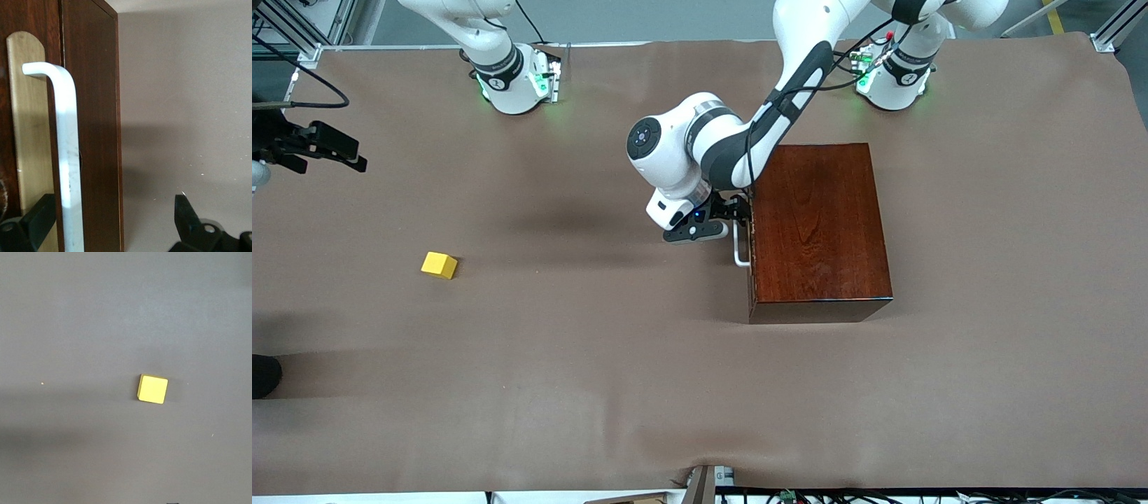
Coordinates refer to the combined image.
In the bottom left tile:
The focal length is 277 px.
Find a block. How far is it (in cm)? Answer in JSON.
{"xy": [153, 388], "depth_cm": 54.8}
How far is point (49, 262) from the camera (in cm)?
54.7
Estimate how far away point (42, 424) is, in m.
0.62
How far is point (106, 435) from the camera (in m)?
0.62
